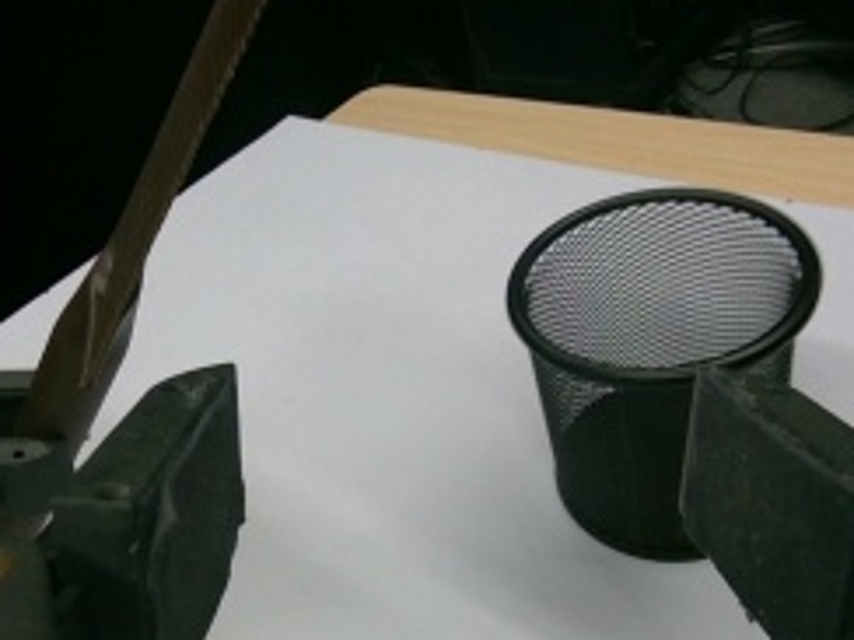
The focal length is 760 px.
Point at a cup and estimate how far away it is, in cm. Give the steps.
Pixel: (663, 285)
Endpoints: (564, 498), (715, 195)
Size in pixels = √((715 - 564)² + (498 - 195)²) = 339 px
Real size ≈ 11.8 cm
Distance from the camera = focal length · real size / size in pixels = 760 · 11.8 / 339 = 26.5 cm
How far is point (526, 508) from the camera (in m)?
0.30
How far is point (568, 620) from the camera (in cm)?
26.4
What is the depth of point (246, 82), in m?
1.49
